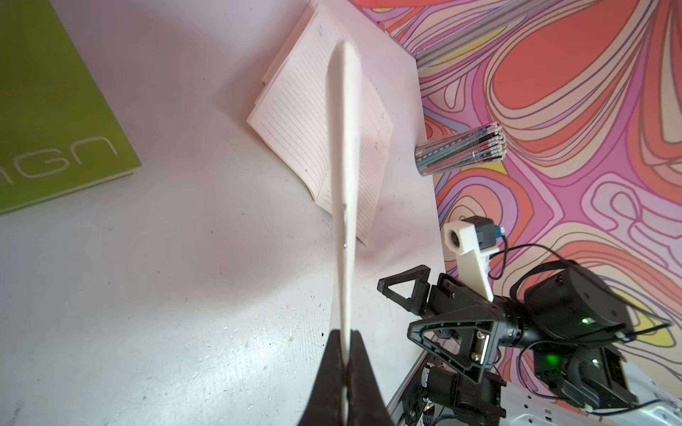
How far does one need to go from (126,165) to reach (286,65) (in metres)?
0.187

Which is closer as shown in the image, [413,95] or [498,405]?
[498,405]

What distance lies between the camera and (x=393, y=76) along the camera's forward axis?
1.880 ft

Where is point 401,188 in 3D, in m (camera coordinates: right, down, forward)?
(0.134, -0.046, 0.544)

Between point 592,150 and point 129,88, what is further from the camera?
point 592,150

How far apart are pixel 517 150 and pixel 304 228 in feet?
2.028

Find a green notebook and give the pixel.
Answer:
[48,110]

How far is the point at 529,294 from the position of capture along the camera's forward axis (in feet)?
0.950

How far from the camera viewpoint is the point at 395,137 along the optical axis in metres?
0.546

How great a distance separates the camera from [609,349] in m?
0.287

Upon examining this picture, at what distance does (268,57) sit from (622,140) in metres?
0.723

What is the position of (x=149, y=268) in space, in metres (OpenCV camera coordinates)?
(-0.156, 0.044, 0.192)

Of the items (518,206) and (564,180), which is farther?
(518,206)

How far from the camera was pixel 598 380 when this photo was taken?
265mm

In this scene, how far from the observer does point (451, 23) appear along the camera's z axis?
2.063 feet

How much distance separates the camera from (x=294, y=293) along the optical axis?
0.296m

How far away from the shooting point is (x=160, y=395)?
0.620 ft

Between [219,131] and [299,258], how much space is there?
16.4 cm
